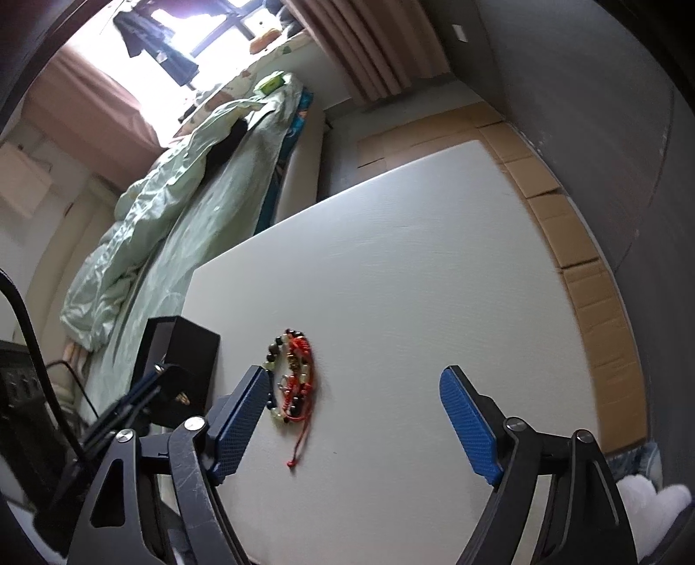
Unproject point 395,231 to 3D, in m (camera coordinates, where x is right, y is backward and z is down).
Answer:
(0.036, -0.208, -0.054)

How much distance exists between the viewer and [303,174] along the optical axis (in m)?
0.853

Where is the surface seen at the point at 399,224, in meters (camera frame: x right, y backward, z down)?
(0.039, -0.209, -0.060)

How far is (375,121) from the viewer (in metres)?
1.176

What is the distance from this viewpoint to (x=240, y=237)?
51.6 centimetres

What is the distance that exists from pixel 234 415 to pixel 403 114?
143.4cm

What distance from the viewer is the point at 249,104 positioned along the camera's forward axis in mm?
613

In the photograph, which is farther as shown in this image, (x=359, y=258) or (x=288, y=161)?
(x=288, y=161)

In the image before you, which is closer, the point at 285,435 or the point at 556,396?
the point at 556,396

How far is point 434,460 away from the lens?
0.123 meters

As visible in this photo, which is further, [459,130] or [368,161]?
[368,161]

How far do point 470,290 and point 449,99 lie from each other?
1.346 meters

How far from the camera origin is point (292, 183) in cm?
77.1

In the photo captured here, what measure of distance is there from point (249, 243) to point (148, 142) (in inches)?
72.09

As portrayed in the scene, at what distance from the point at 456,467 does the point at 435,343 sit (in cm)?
7.5

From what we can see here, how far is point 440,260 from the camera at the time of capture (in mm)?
176

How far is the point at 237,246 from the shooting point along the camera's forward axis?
334mm

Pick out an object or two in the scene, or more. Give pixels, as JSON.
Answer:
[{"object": "beaded bracelets", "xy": [293, 386]}]
